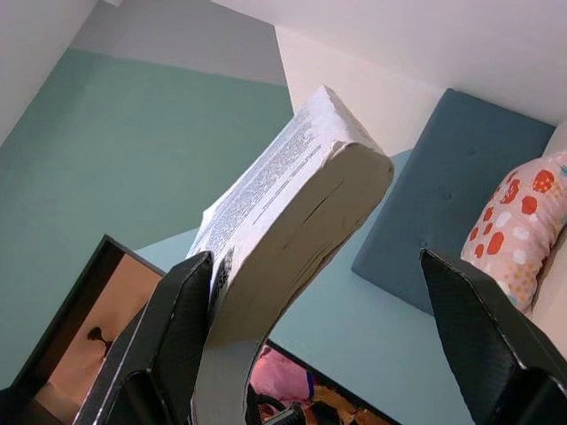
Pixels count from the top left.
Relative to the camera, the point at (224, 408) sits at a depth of 103 millimeters.
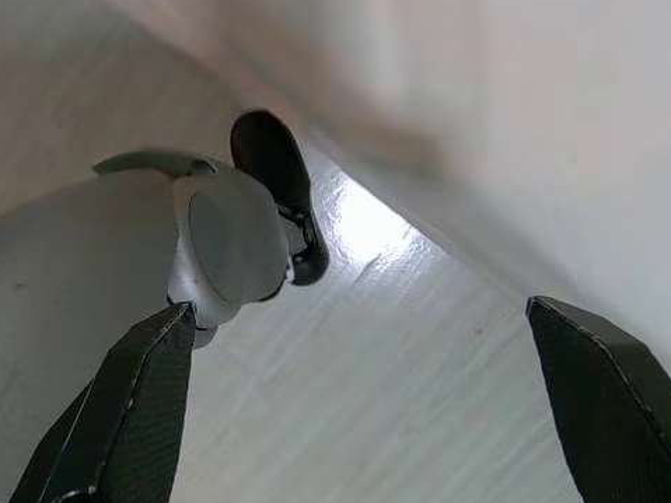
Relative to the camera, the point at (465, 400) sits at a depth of 620 millimeters.
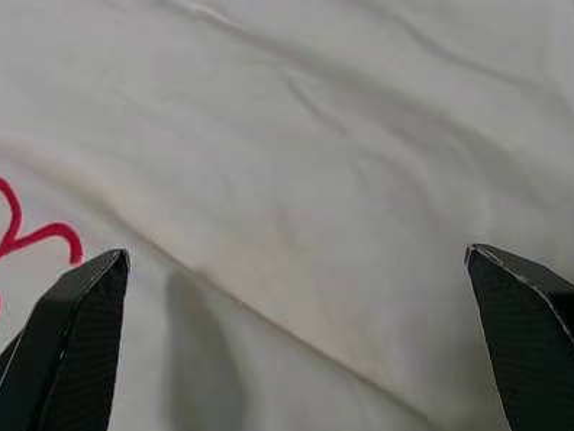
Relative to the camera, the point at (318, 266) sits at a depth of 143 millimeters.
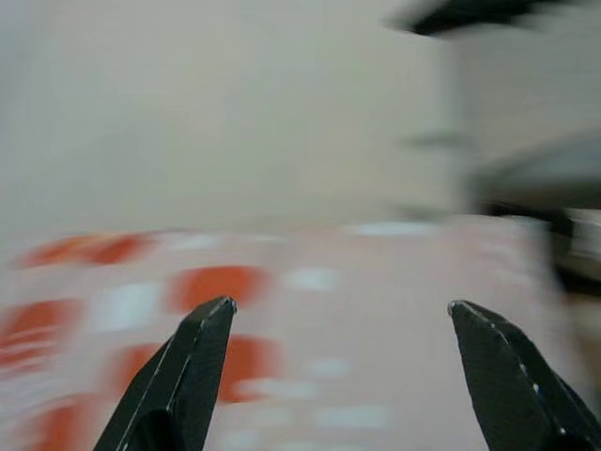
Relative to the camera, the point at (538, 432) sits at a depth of 72 millimeters.
